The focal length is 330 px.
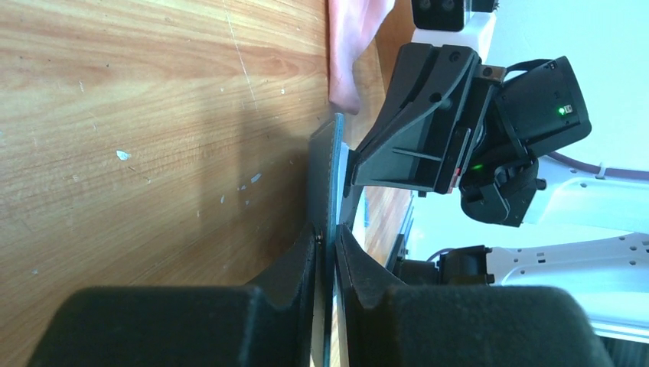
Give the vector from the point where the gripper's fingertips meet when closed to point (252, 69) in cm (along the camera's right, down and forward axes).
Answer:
(-3.6, -7.4, 0.6)

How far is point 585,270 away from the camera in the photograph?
1.252ft

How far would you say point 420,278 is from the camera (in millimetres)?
491

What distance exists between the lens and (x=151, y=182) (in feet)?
0.343

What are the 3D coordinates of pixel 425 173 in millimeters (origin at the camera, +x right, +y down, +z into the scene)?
(68, -10, 238)

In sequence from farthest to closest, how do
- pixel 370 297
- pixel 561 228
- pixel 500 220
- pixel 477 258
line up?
1. pixel 561 228
2. pixel 477 258
3. pixel 500 220
4. pixel 370 297

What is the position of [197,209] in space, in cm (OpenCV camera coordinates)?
(-5.0, 0.8, 12.4)

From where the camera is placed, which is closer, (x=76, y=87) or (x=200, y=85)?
(x=76, y=87)

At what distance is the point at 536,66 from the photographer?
0.899 ft

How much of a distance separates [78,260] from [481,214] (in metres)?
0.328

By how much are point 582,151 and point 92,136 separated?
0.807 m

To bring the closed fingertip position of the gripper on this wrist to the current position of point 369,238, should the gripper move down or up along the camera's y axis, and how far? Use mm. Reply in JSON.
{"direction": "down", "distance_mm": 42}

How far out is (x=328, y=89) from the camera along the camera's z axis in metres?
0.248

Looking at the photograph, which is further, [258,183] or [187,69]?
[258,183]

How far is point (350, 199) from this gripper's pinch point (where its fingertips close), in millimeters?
51

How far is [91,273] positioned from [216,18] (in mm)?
102

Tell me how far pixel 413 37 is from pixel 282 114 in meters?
0.143

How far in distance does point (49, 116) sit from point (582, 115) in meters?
0.323

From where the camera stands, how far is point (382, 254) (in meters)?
0.466

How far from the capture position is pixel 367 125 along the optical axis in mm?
365

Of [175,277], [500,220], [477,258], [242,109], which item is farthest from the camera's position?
[477,258]

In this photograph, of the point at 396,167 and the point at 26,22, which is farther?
the point at 396,167

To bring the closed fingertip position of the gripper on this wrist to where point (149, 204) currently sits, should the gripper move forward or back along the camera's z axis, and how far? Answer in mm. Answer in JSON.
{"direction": "back", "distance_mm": 45}

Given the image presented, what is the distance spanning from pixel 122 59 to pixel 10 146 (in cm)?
3.8

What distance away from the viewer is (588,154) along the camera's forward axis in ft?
2.149

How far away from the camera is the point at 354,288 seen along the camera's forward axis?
7.7cm

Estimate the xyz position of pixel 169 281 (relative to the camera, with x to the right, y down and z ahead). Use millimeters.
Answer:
(-55, 33, 113)
